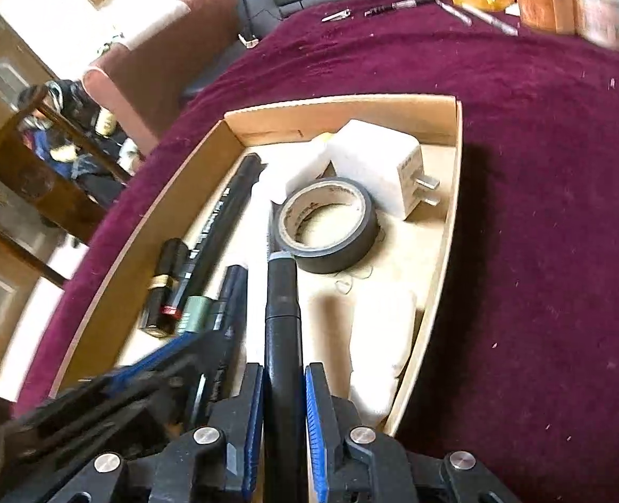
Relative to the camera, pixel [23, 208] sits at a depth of 2057 millimeters.
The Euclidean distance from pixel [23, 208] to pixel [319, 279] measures 3169 millimeters.
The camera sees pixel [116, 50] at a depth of 912 millimeters.
